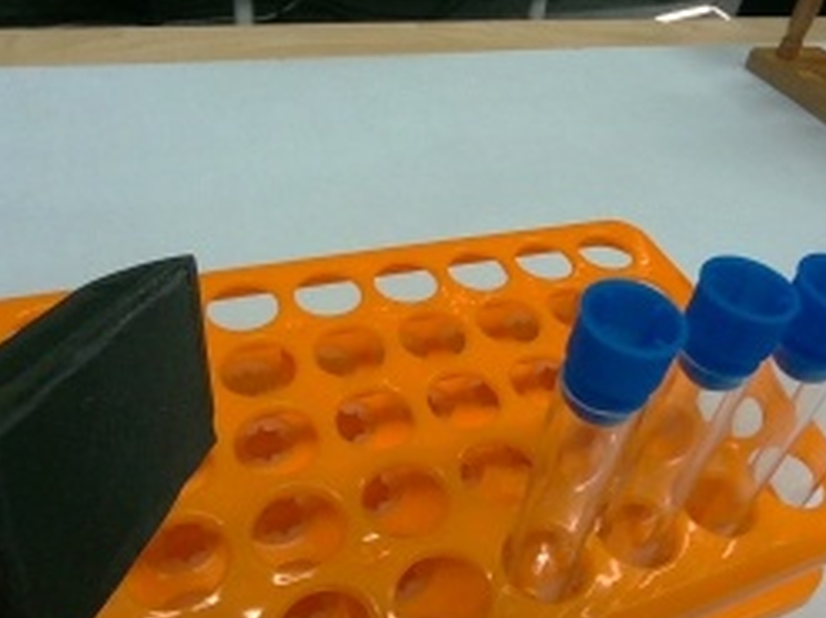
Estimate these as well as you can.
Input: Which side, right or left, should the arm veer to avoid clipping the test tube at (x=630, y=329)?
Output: Left
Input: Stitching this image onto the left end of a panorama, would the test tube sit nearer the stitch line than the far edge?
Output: Yes
